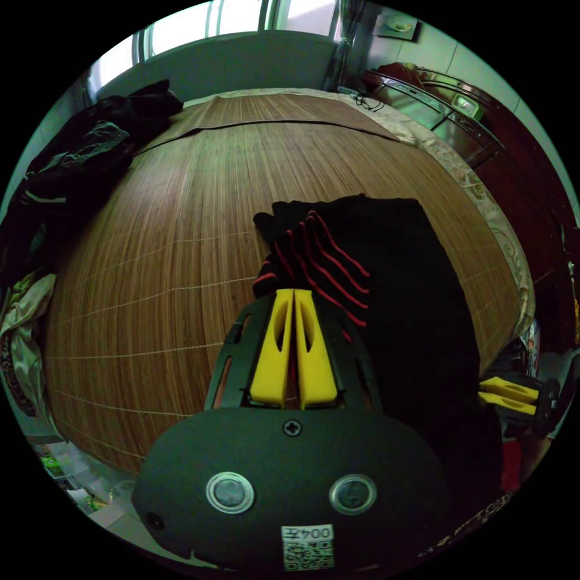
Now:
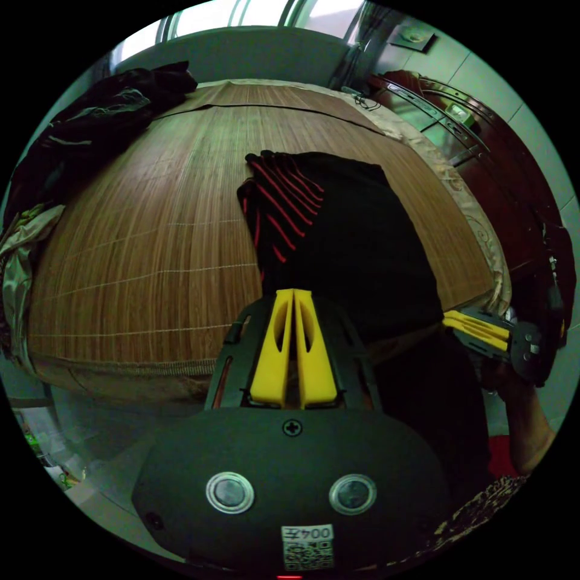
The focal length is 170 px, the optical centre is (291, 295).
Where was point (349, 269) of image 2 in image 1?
[400, 391]
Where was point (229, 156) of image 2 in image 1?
[230, 212]
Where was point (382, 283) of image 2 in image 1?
[431, 393]
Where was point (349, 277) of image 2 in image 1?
[399, 400]
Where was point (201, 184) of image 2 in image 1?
[201, 271]
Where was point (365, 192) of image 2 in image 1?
[414, 256]
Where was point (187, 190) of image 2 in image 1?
[184, 283]
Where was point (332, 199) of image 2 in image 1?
[380, 286]
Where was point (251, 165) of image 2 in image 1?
[262, 228]
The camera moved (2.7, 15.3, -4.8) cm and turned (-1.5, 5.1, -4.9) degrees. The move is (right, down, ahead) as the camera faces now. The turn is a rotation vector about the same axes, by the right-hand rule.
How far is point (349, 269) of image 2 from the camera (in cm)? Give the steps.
Same point in image 1: (400, 391)
Lens distortion: too large to triangulate
Depth ≈ 21.8 cm
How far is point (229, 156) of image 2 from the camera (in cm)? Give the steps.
Same point in image 1: (230, 212)
Lens distortion: too large to triangulate
Depth ≈ 28.3 cm
